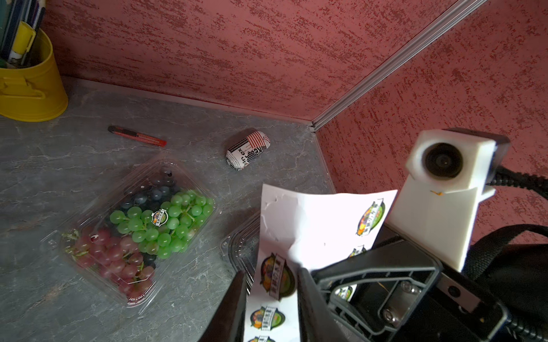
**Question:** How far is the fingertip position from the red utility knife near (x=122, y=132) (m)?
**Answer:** ~0.434 metres

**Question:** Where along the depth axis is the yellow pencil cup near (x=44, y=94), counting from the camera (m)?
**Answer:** ~0.295 metres

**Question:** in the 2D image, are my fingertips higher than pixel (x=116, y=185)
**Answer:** Nope

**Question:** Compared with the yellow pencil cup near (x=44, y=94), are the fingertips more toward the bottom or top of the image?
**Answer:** Bottom

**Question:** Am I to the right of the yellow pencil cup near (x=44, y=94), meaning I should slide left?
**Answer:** Yep

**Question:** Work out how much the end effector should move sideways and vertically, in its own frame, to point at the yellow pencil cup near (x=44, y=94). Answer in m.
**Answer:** 0.349 metres left, then 0.052 metres up

